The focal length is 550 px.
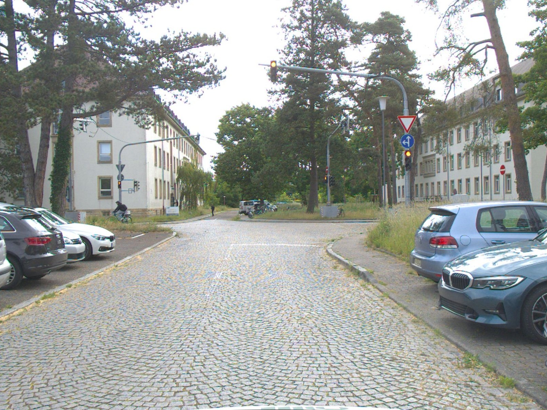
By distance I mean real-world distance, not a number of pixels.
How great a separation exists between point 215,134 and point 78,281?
54.9m

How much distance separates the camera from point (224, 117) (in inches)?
2614

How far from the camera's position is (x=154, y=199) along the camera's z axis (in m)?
60.1

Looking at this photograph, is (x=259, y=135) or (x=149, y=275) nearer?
(x=149, y=275)

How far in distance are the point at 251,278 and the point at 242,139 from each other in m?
57.1

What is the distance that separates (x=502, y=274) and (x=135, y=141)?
53.2 meters

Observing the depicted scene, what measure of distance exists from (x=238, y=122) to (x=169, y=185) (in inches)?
509

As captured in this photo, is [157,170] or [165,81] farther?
[157,170]

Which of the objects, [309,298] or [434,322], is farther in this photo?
[309,298]

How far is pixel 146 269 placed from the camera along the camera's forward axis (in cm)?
1344

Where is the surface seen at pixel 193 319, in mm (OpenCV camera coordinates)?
(-1059, 1449, 7312)

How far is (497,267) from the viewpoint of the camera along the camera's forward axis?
6.25 metres

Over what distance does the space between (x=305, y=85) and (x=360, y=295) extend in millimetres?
42562

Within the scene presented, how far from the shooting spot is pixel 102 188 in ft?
185

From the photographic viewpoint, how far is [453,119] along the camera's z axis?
27.4 metres

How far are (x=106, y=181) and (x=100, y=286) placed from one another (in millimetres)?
50717

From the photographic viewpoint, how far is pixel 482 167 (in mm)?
70112

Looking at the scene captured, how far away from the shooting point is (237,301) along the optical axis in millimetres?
8644

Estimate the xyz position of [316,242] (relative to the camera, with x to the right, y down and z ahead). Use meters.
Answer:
(1.69, 1.40, 21.62)

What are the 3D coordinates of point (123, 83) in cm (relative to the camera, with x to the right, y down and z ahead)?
(-718, -555, 2646)

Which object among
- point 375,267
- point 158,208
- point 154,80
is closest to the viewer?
point 375,267

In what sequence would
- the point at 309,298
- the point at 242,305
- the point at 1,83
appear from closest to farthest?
the point at 242,305
the point at 309,298
the point at 1,83

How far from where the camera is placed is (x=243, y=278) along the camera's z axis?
36.6ft
